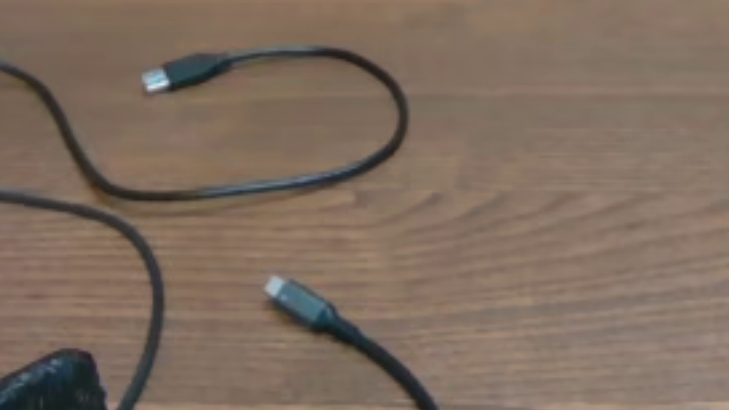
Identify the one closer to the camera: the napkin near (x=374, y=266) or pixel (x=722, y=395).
I can't see the napkin here.
For this image, determine the depth of the silvery plug near (x=175, y=76). [cm]
51.3cm
How far apart are pixel (x=52, y=100) and the dark plug near (x=298, y=304) in real space, point to point (cm)?
23.2cm
Give me the range from the camera to pixel (x=22, y=306). [cm]
37.8cm
What depth does the camera see pixel (x=481, y=105) at (cm)?
46.5cm
